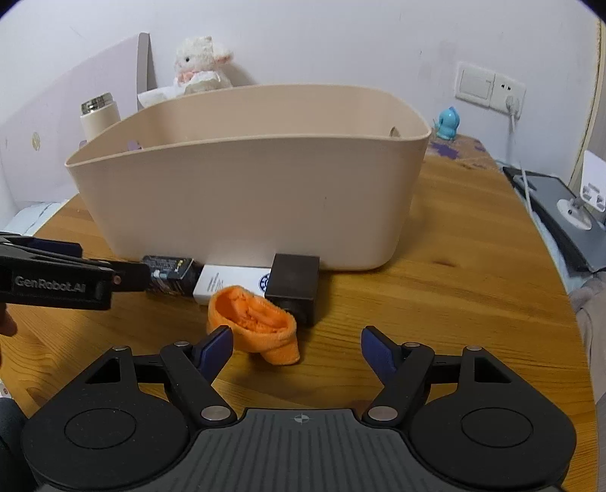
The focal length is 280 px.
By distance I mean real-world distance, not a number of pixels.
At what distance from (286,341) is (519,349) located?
0.183 m

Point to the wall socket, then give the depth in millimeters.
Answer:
(511, 102), 426 millimeters

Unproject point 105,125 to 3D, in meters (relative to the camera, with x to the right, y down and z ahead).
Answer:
(-0.299, -0.211, 0.310)

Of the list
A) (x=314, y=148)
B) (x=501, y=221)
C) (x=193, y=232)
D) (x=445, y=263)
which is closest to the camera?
(x=314, y=148)

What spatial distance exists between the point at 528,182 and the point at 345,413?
0.652 meters

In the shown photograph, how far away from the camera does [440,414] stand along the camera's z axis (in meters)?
0.053

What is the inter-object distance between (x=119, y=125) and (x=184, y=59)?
385 millimetres

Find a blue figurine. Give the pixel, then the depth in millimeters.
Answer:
[447, 125], 471 millimeters

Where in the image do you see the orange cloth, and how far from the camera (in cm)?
(254, 326), 17.6 cm

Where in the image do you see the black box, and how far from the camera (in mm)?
(294, 288), 181 mm

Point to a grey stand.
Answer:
(568, 216)

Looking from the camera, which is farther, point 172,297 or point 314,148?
point 172,297

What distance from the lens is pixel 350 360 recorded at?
0.177 m

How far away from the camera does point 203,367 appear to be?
95 millimetres

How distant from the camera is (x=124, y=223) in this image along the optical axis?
0.635ft

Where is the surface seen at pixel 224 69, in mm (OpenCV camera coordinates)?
(-196, -489, 562)

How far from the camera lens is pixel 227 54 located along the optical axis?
466 mm

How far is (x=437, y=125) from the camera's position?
0.505 m

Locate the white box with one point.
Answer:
(231, 282)

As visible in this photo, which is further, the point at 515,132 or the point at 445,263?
the point at 515,132

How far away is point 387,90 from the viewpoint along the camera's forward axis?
0.522 m

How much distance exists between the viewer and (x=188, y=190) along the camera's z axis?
0.543ft

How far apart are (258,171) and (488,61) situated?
0.628 m
